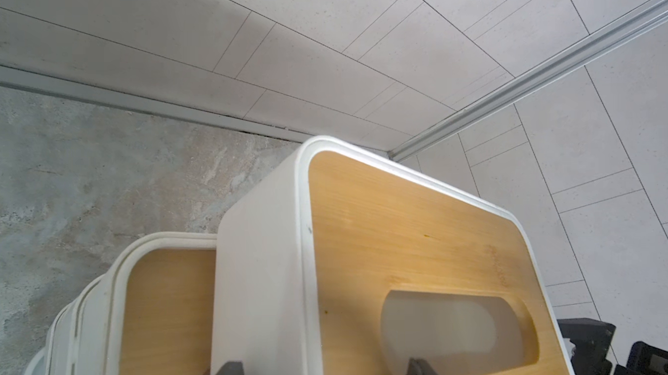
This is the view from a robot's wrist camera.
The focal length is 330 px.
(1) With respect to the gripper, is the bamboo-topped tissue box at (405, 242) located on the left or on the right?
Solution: Right.
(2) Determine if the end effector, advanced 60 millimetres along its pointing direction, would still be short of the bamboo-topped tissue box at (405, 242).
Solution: No.
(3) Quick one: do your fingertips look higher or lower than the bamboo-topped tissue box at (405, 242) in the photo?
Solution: Lower.
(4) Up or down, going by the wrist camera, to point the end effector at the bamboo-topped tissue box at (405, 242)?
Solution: Up.
